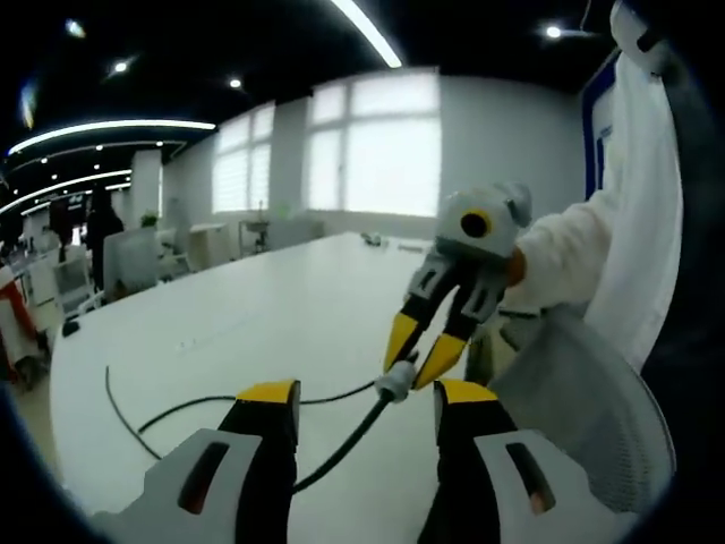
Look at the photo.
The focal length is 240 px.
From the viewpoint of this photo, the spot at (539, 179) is 177.6 cm away.
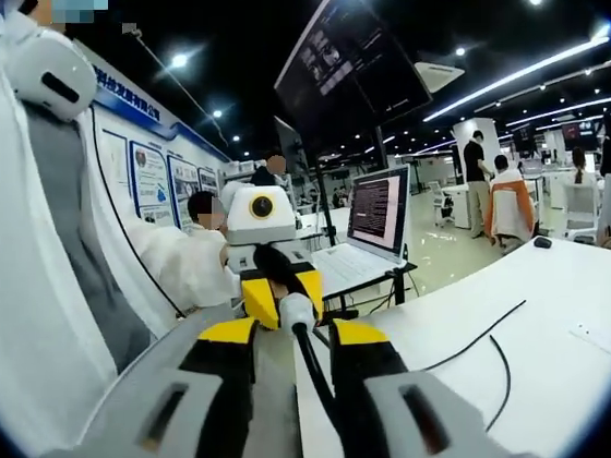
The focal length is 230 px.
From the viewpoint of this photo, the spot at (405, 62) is 34.9 cm away.
